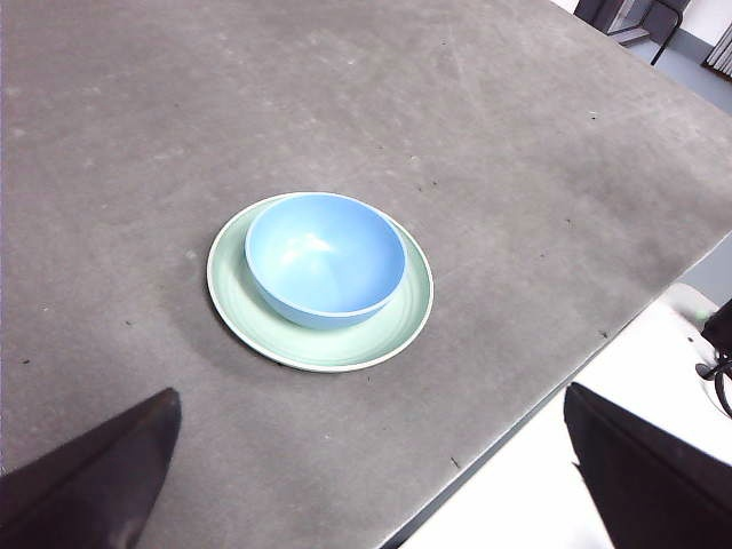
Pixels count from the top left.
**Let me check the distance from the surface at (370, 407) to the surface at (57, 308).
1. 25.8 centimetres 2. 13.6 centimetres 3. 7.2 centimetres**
1.

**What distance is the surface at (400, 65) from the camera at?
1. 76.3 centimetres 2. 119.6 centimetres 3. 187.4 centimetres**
1.

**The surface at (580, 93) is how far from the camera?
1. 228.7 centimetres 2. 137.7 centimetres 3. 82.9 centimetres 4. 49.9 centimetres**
3.

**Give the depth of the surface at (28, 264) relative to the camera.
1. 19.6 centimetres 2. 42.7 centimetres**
2.

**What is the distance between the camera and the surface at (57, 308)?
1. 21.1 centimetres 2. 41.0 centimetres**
2.

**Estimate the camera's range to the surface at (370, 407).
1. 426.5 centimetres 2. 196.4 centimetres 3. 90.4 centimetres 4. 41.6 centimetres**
4.

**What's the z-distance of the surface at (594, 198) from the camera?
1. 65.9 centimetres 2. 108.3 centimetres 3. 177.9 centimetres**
1.

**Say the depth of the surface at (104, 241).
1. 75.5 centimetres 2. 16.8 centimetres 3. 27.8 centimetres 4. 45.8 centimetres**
4.

